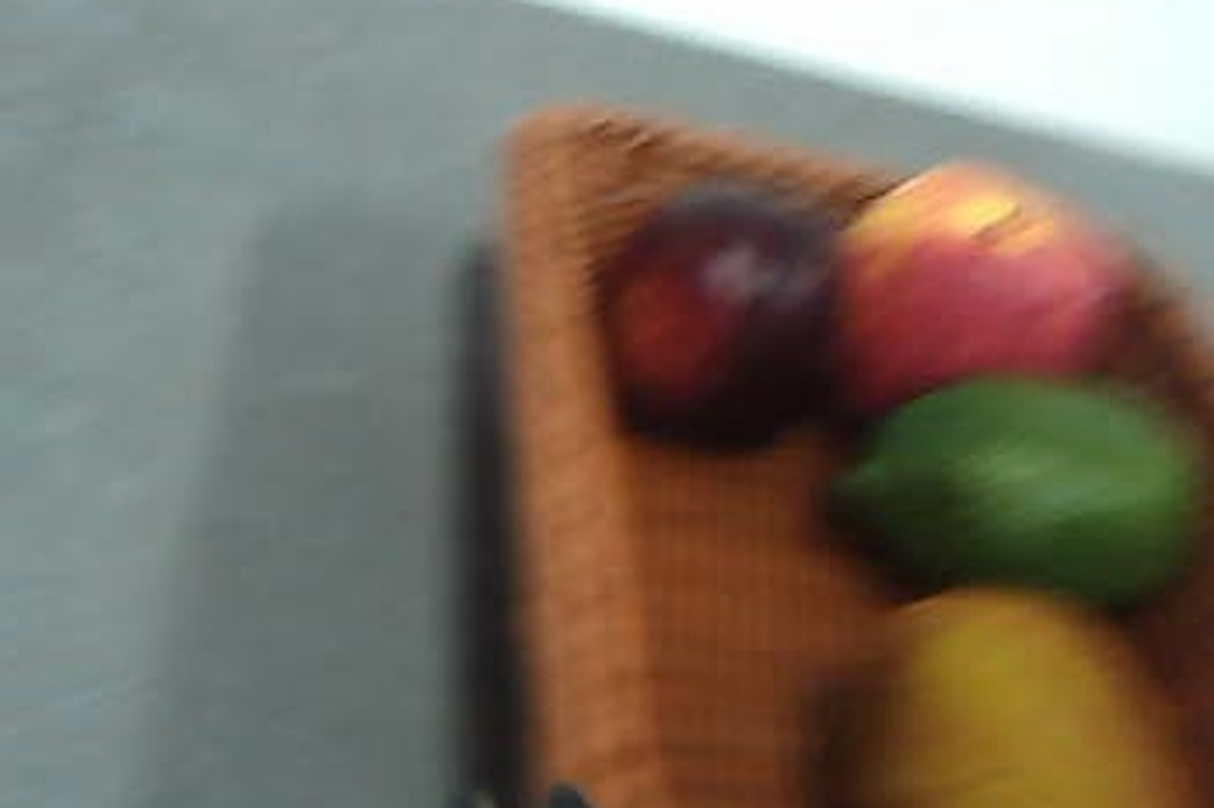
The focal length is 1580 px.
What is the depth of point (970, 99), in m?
0.768
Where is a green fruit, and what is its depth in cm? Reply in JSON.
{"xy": [1026, 487], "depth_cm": 35.4}
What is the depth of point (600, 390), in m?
0.402
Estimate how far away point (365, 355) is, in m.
0.428
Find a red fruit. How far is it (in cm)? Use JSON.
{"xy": [981, 285], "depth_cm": 39.1}
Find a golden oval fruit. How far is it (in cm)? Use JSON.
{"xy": [1016, 764], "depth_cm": 27.4}
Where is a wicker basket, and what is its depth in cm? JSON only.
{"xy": [669, 631], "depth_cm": 34.6}
